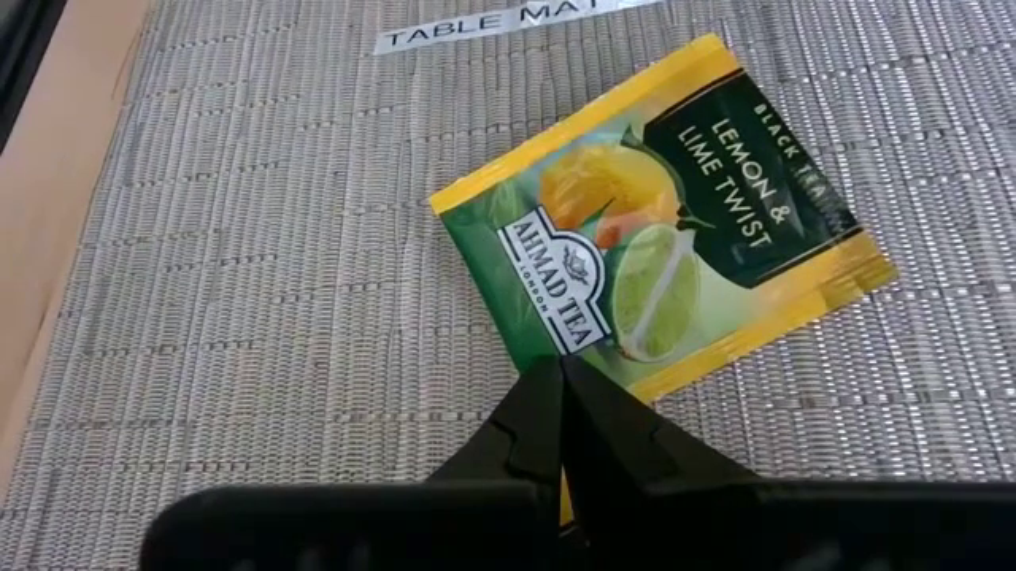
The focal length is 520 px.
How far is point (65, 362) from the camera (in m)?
0.173
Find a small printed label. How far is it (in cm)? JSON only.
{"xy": [556, 256], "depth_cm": 12.0}
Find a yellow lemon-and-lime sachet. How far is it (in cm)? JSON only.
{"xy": [661, 238], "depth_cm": 11.4}
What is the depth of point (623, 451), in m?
0.065
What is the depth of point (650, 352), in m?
0.112
